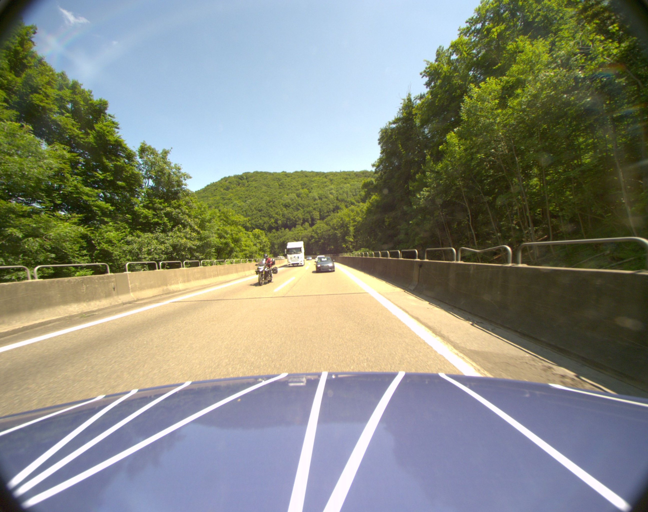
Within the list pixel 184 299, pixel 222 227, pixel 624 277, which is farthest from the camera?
pixel 222 227

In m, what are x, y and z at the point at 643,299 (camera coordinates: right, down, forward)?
(3.47, 0.45, 2.48)

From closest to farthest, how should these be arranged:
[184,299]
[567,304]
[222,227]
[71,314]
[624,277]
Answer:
[567,304], [71,314], [184,299], [624,277], [222,227]

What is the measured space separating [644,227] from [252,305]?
90.6 feet

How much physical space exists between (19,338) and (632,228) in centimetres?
3314

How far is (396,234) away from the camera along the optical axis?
47613 mm

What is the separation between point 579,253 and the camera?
18.6 m

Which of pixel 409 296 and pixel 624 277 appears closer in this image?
pixel 409 296

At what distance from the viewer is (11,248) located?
8467 mm

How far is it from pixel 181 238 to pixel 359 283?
51.4ft

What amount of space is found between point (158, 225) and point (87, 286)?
61.6 ft

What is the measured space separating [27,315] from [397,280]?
12132mm

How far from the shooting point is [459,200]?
29.3 m

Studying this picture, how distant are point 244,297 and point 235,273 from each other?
35.9ft

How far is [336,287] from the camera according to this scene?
1205cm

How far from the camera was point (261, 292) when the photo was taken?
443 inches

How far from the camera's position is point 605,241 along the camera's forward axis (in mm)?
18040

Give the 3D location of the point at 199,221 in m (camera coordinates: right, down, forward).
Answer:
(-12.45, -3.62, 22.45)

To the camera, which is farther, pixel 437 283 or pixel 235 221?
pixel 235 221

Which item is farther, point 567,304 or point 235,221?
point 235,221

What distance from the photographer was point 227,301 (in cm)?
923

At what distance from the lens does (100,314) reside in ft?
24.8

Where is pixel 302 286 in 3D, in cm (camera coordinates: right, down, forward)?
(-125, 152, 1252)
